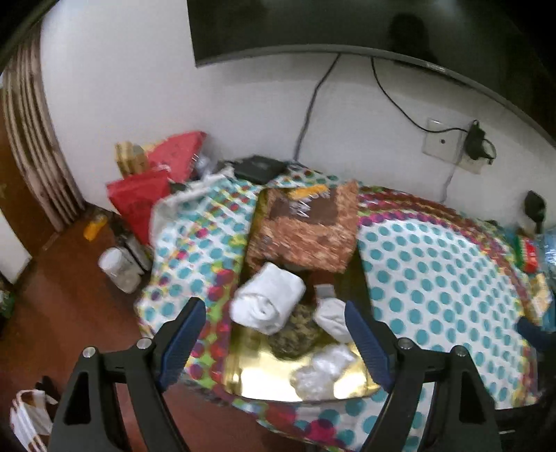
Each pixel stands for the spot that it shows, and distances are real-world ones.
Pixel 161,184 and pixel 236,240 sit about 22.3 centimeters from each other.
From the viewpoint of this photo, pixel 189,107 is 52.6 centimeters away.
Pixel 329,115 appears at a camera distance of 41.8 centimeters.
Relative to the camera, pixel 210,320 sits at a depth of 27.2 centimeters.
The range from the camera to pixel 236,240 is 37.6 centimeters.
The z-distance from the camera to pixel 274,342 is 20.9 centimeters.
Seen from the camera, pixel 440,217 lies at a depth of 38.7 centimeters.
